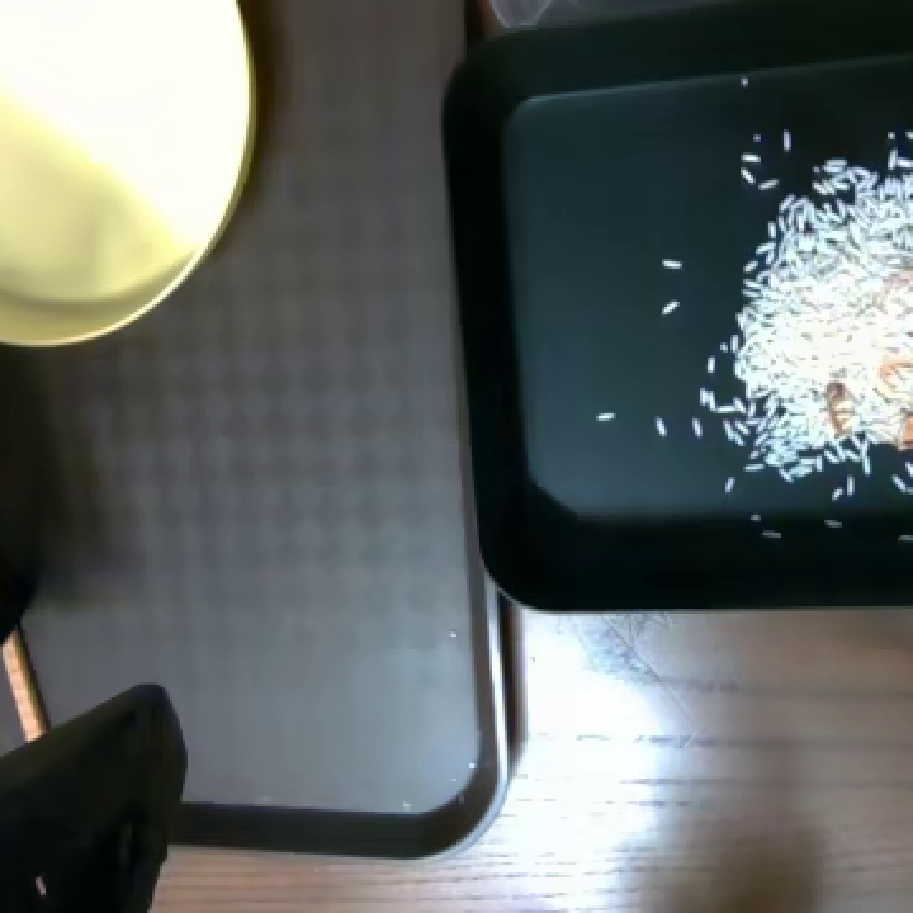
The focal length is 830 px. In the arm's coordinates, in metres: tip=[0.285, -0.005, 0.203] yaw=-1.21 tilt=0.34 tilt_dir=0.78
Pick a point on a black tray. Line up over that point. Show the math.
Black tray: at (604, 117)
Where the gripper would land: (656, 479)
Gap right in the image ≈ -0.019 m
Gap up in the image ≈ 0.128 m
Image right, in the arm's axes = (cos(yaw), sin(yaw)) = (cos(-1.21), sin(-1.21)) = (0.353, -0.936)
Image up, in the arm's axes = (-sin(yaw), cos(yaw)) = (0.936, 0.353)
Move = gap right × image right + gap up × image up = -0.019 × (0.353, -0.936) + 0.128 × (0.936, 0.353) = (0.113, 0.063) m
Target = tip + move = (0.285, -0.005) + (0.113, 0.063) = (0.398, 0.058) m
Length of the move = √(0.113² + 0.063²) = 0.129 m
Lined up already (within 0.02 m)? 0.129 ≥ 0.02, so no
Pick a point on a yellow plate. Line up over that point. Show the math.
Yellow plate: at (29, 125)
Where the gripper would land: (656, 479)
Gap right in the image ≈ -0.243 m
Gap up in the image ≈ 0.132 m
Image right, in the arm's axes = (cos(yaw), sin(yaw)) = (cos(-1.21), sin(-1.21)) = (0.353, -0.936)
Image up, in the arm's axes = (-sin(yaw), cos(yaw)) = (0.936, 0.353)
Move = gap right × image right + gap up × image up = -0.243 × (0.353, -0.936) + 0.132 × (0.936, 0.353) = (0.038, 0.274) m
Target = tip + move = (0.285, -0.005) + (0.038, 0.274) = (0.323, 0.269) m
Length of the move = √(0.038² + 0.274²) = 0.277 m
Lined up already (within 0.02 m)? 0.277 ≥ 0.02, so no
